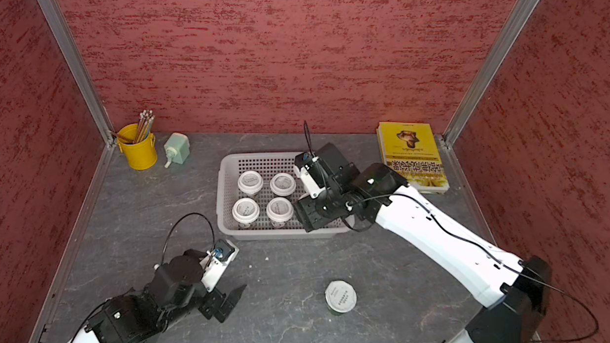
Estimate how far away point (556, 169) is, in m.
0.825
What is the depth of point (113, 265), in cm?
93.2
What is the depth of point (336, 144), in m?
1.219
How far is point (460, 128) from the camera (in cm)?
121.6
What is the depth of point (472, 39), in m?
0.993
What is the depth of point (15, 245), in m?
0.802
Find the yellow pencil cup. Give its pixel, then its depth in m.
(141, 154), 1.101 m
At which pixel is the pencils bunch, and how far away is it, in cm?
(145, 120), 104.2 cm
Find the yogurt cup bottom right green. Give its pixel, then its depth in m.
(340, 295), 0.823 m
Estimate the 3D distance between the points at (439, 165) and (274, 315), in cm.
68.3
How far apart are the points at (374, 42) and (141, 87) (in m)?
0.712
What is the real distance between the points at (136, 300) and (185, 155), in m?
0.623
